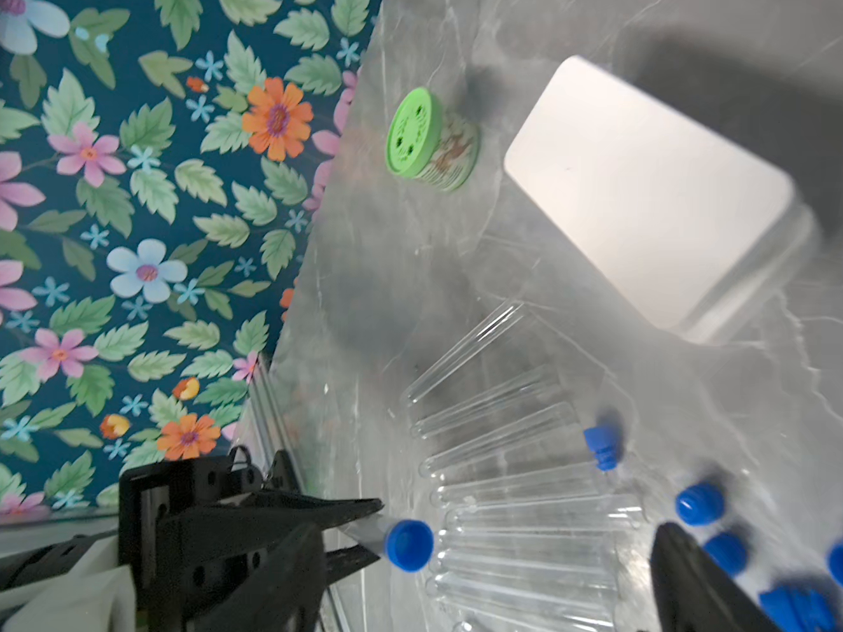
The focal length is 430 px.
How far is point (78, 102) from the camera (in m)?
0.51
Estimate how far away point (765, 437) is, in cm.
17.9
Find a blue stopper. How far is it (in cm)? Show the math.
Position in the image: (410, 538)
Edges: (390, 530), (430, 557)
Span in pixels = √((430 - 390)² + (557 - 530)²) = 48 px
Real span ≈ 1.8 cm
Distance = focal length × real span / span in pixels = 430 × 1.8 / 48 = 16.1 cm
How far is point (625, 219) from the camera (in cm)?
18.4
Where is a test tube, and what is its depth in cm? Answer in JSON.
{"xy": [605, 511], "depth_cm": 22.6}
